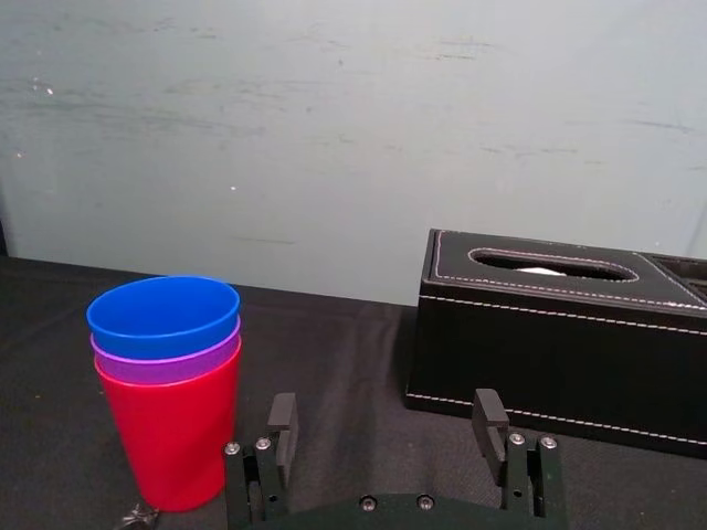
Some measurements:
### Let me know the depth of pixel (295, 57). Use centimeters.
66.3

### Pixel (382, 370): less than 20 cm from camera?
no

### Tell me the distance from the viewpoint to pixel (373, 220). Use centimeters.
73.2

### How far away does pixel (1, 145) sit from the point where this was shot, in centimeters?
77.7

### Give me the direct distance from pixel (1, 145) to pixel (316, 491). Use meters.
0.895

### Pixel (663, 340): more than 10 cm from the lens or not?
yes

